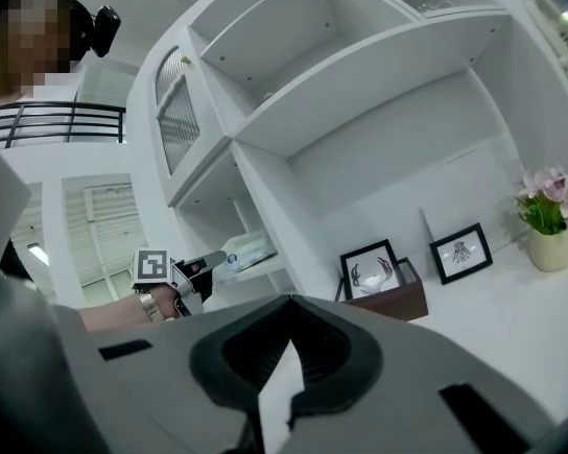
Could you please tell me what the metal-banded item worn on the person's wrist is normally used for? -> It looks like a wristwatch, which is normally used for telling the time.
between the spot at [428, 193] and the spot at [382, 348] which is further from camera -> The spot at [428, 193]
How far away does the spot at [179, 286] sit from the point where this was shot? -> 257 mm
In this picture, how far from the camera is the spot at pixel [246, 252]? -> 370 mm
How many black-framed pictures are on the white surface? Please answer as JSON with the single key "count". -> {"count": 2}
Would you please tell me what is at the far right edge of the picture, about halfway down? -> Pink flowers in a pale pot
